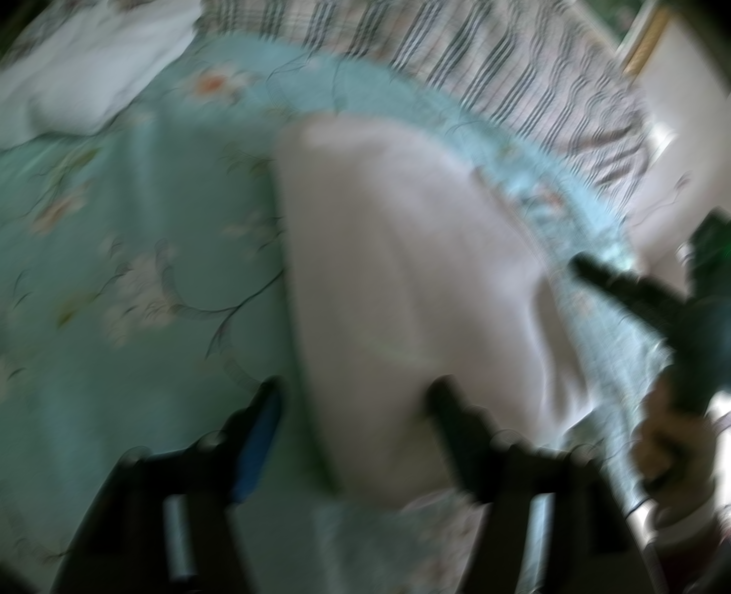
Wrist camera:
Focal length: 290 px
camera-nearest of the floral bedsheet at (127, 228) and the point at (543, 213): The floral bedsheet at (127, 228)
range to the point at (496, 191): 25.5cm
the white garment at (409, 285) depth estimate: 13.4cm
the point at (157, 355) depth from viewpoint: 11.8cm
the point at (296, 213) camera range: 14.8cm
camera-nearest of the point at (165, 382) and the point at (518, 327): The point at (165, 382)
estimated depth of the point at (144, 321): 12.2cm
